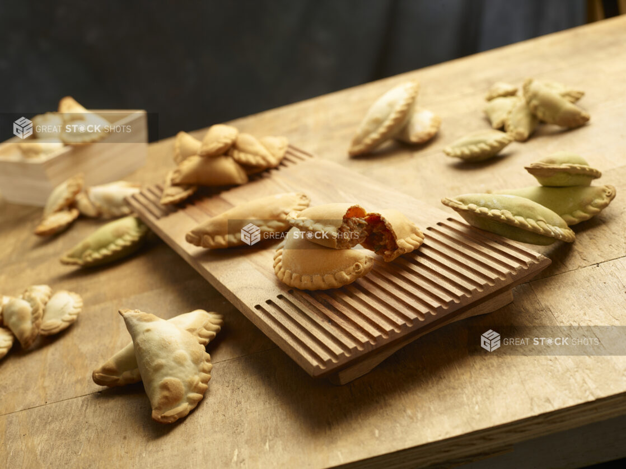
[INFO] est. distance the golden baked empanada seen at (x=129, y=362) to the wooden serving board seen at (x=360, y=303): 19.5 centimeters
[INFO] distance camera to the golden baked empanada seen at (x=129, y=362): 69.0 centimeters
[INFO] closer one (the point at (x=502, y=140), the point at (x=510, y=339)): the point at (x=510, y=339)
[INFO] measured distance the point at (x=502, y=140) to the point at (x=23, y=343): 50.4 centimeters
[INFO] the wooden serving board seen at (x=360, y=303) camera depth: 66.0 centimeters
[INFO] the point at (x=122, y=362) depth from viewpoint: 68.9 centimeters
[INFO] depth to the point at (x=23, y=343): 76.6 centimeters
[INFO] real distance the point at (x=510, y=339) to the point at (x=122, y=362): 31.0 centimeters
